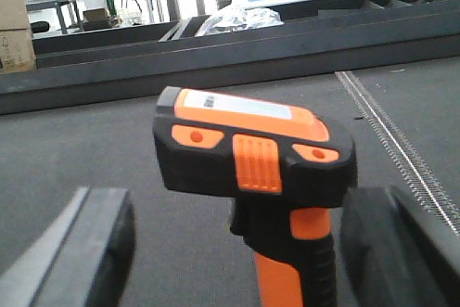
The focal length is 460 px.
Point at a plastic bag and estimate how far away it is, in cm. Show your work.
Location: (231, 18)
Opposite edges: (204, 22), (276, 12)
Size in the image = sqrt((276 - 204)^2 + (22 - 12)^2) = 73 px
Physical size ≈ 25.7 cm
Distance = focal length * physical size / size in the image = 460 * 25.7 / 73 = 161.9 cm
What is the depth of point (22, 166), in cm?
63.6
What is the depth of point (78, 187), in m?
0.567
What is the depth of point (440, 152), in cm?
50.3
